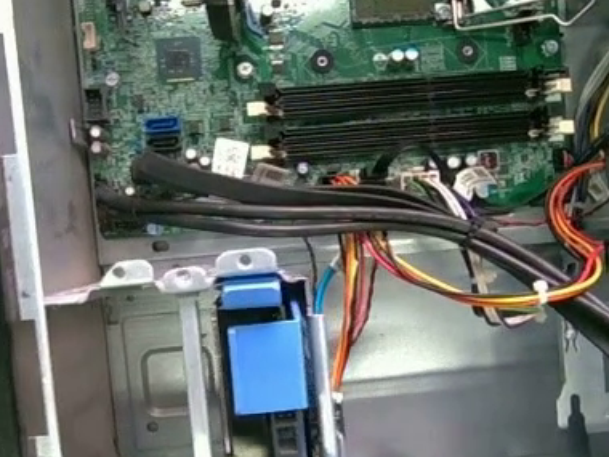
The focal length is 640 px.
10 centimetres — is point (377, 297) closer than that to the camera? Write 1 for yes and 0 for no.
0

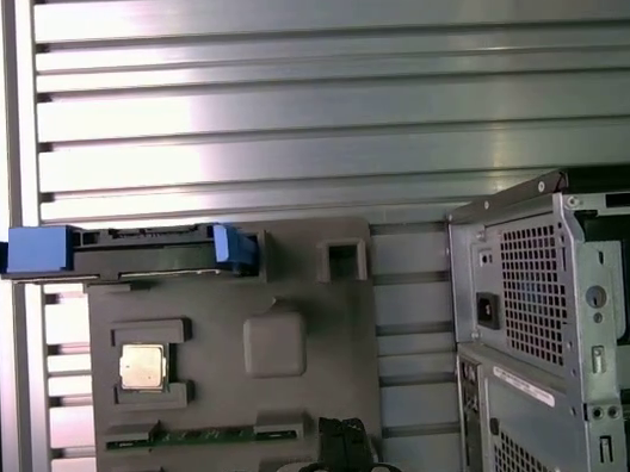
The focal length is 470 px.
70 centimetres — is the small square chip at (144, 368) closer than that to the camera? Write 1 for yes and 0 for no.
1

